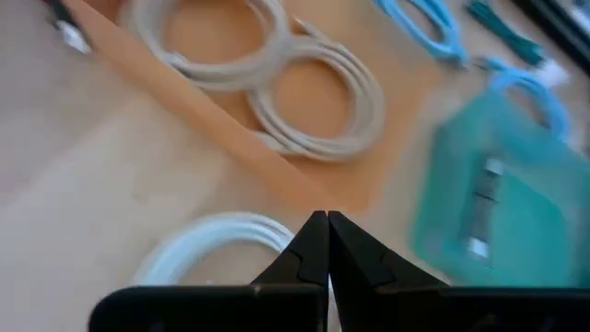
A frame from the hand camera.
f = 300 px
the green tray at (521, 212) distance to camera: 36.6 cm
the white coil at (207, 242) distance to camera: 20.8 cm
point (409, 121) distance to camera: 33.9 cm
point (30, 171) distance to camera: 19.2 cm
